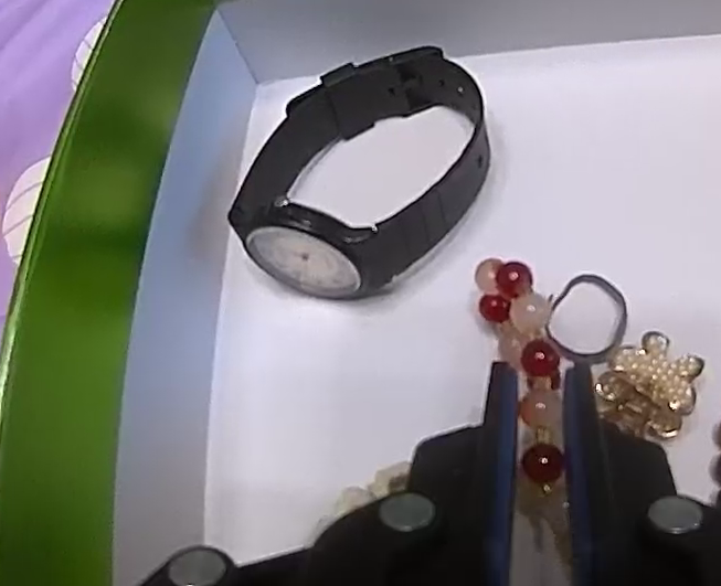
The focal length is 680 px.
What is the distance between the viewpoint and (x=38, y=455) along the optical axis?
0.361ft

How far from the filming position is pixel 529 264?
0.540 ft

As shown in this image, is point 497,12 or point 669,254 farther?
point 497,12

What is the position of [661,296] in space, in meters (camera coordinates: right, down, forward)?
(0.071, 0.002, 0.151)

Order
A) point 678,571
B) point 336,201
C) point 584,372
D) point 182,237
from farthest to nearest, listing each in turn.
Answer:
point 336,201, point 182,237, point 584,372, point 678,571

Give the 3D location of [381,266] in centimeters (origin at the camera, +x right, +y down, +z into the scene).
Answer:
(0.5, -0.6, 15.9)

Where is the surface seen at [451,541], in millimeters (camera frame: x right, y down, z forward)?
(10, 32, 83)

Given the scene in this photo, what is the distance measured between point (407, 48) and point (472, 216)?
0.191 ft

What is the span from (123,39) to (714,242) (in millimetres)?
151

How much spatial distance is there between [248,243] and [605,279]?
0.087 meters

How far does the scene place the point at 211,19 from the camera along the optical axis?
18.2 cm

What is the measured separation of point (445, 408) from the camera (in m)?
0.156

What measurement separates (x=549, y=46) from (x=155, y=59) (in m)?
0.115

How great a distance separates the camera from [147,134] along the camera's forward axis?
154mm

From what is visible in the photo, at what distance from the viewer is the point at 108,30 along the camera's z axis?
136 mm

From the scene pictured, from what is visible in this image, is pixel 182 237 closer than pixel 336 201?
Yes

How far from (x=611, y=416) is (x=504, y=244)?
0.173 ft

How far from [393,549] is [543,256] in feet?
0.341

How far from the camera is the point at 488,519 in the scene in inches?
3.35

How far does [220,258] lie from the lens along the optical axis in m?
0.186

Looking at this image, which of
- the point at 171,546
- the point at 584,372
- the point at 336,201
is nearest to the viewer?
the point at 584,372

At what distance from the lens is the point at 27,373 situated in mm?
110

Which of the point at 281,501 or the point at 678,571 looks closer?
the point at 678,571
